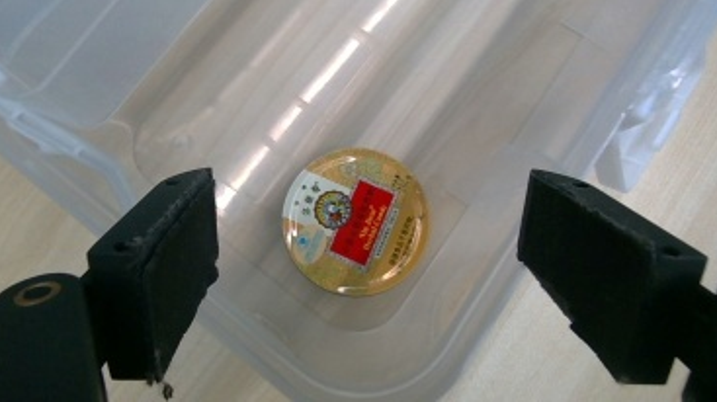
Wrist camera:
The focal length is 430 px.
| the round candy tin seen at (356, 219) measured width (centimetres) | 7 |
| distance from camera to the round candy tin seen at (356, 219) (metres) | 0.20 |
